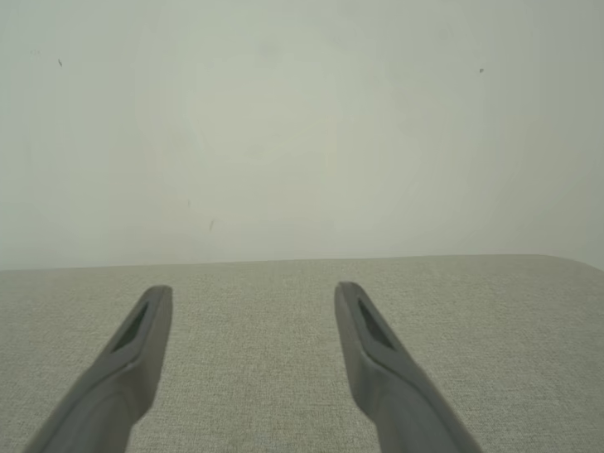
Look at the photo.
Could you estimate how far the spot at (350,421) is from the camera, in meters? Return JSON. -> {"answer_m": 0.239}
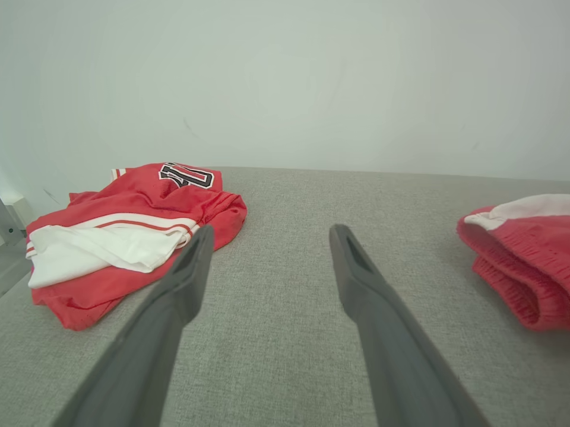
Could you estimate how far the spot at (284,108) is from the camera, in meters? Return JSON. -> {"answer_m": 0.570}
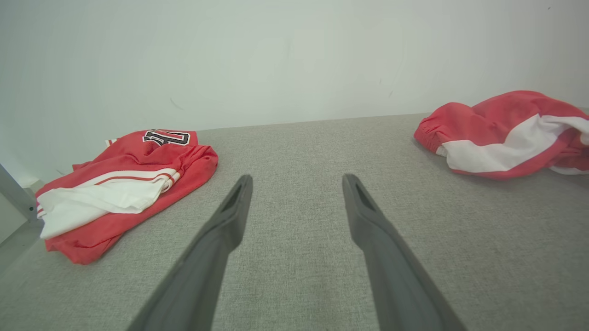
Could you estimate how far the spot at (444,31) is from the camera, in meters? Return JSON. -> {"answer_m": 0.518}
